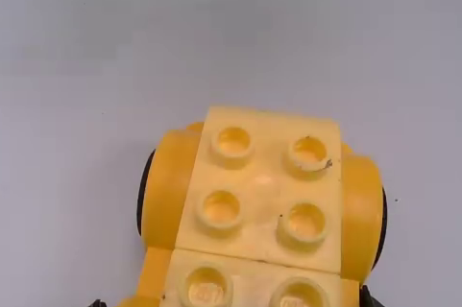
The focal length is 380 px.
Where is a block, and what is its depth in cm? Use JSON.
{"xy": [263, 198], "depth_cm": 7.5}
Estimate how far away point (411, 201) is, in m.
0.12
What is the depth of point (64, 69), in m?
0.15
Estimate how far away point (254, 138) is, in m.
0.08
